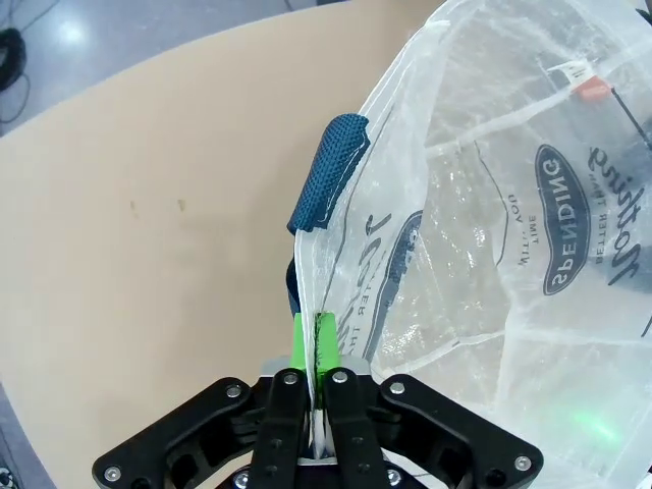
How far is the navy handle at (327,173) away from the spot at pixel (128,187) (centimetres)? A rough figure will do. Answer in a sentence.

The navy handle at (327,173) and the spot at pixel (128,187) sit about 33 cm from each other.

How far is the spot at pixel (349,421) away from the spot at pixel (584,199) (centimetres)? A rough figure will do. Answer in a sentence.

The spot at pixel (349,421) and the spot at pixel (584,199) sit about 27 cm from each other.

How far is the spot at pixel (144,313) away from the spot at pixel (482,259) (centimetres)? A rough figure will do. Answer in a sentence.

The spot at pixel (144,313) and the spot at pixel (482,259) sit about 37 cm from each other.

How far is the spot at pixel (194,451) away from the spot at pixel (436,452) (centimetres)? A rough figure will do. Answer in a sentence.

The spot at pixel (194,451) and the spot at pixel (436,452) sit about 7 cm from each other.

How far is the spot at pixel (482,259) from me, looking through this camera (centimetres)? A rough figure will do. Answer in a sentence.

The range from the camera to the spot at pixel (482,259) is 34 cm.

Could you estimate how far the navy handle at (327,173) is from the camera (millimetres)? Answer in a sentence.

In camera coordinates, the navy handle at (327,173) has a depth of 129 mm.

